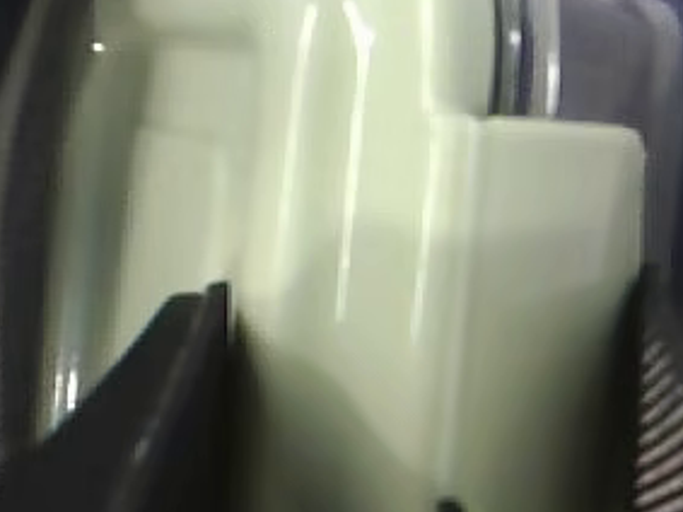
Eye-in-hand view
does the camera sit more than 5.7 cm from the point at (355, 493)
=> Yes.
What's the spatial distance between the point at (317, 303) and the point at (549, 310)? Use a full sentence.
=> The segment joining the point at (317, 303) and the point at (549, 310) has a length of 2.1 cm.
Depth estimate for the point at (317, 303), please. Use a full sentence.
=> Seen from the camera, the point at (317, 303) lies at a depth of 10.9 cm.
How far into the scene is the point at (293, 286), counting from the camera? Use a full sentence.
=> The camera is separated from the point at (293, 286) by 11.1 cm.
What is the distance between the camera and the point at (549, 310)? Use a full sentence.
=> Looking through the camera, the point at (549, 310) is about 10.4 cm away.
